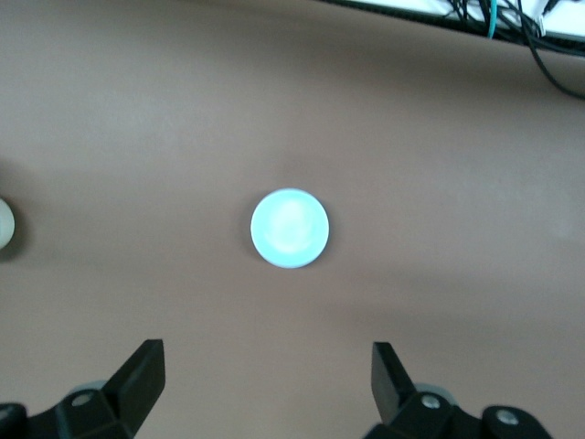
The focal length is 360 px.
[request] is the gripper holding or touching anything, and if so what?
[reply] no, nothing
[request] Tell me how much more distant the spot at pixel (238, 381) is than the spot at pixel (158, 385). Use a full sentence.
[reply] The difference in camera distance, the spot at pixel (238, 381) minus the spot at pixel (158, 385), is 467 millimetres.
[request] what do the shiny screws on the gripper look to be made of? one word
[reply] metal
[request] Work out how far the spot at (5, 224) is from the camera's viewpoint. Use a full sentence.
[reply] Looking through the camera, the spot at (5, 224) is about 570 millimetres away.
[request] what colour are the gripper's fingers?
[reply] black
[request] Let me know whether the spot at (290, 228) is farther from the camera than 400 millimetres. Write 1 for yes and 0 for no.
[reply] 1
